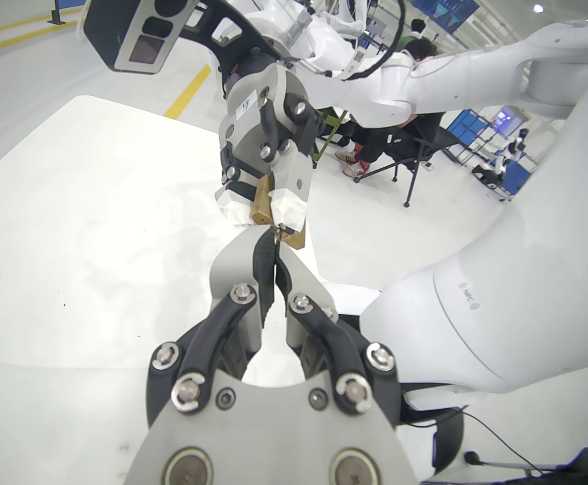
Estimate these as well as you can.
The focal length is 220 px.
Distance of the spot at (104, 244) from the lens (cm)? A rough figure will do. Roughly 32cm.
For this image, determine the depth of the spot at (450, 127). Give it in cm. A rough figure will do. Roughly 428cm.
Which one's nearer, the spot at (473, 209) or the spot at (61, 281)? The spot at (61, 281).
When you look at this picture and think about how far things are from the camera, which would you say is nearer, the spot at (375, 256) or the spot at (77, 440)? The spot at (77, 440).
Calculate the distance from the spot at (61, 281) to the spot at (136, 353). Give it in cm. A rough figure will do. Roughly 14cm.
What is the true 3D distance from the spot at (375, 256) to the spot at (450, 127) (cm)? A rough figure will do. Roughly 460cm.
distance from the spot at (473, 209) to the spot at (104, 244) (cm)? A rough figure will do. Roughly 451cm.
